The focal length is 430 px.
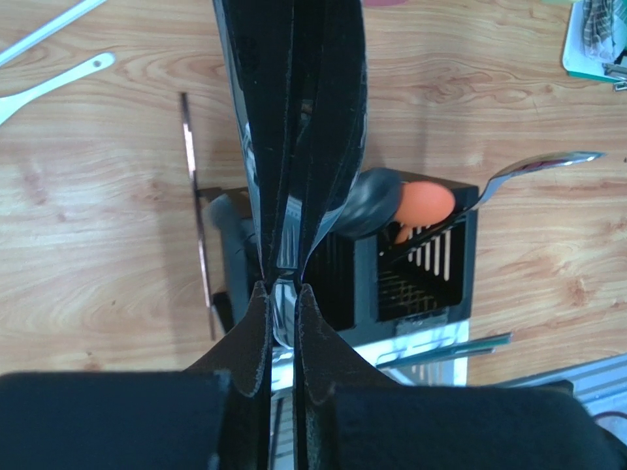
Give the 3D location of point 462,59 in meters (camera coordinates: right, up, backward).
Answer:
(0.148, 0.176, -0.435)

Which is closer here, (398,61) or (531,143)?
(398,61)

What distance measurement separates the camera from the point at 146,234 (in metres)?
0.362

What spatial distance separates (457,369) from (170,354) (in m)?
0.259

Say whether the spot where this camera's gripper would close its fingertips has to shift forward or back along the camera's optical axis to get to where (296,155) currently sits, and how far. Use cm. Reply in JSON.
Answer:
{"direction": "back", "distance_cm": 3.4}

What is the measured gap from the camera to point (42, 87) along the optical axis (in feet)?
1.001

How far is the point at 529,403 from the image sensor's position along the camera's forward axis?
0.109ft

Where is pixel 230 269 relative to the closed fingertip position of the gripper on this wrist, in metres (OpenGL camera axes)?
(-0.042, -0.001, -0.114)

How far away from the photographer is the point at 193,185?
0.367 metres

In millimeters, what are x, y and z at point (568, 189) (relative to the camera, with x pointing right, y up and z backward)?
(310, 55, -533)

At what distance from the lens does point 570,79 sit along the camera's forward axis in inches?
19.38

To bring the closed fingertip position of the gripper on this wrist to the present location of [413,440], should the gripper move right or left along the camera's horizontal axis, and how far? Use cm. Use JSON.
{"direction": "right", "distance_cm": 1.7}

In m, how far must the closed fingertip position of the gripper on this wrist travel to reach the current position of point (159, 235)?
0.252

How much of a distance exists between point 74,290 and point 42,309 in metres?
0.030

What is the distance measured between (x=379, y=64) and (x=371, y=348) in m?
0.260

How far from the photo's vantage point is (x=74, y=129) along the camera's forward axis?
32.2 centimetres

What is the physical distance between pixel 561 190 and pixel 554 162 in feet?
1.011

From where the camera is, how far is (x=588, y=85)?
503 millimetres

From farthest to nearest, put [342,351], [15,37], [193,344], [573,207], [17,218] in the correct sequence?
[573,207]
[193,344]
[17,218]
[15,37]
[342,351]

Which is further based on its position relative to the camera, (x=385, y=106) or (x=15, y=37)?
(x=385, y=106)

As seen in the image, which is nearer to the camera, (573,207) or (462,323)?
(462,323)

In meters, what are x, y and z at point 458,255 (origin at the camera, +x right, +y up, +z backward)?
(0.111, -0.016, -0.333)

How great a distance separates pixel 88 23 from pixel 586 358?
28.66 inches

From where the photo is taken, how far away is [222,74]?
0.354 metres

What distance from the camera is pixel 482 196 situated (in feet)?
0.964

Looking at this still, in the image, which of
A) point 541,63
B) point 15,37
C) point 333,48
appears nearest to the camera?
point 333,48

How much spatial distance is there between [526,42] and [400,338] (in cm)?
35.0
